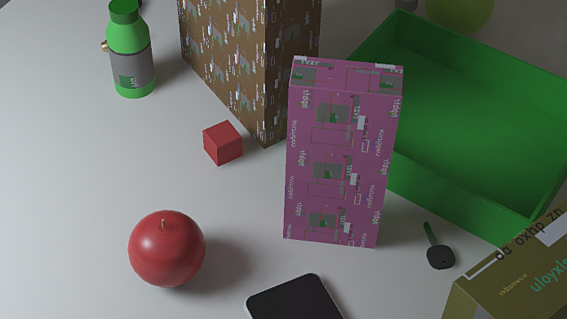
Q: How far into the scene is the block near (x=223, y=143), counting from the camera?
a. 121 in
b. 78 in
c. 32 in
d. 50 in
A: c
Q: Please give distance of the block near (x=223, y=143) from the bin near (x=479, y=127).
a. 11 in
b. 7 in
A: a
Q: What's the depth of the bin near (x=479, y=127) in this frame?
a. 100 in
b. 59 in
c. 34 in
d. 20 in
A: c
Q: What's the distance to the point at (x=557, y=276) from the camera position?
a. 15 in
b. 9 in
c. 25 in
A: c
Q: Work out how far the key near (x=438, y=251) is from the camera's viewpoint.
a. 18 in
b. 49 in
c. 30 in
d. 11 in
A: c
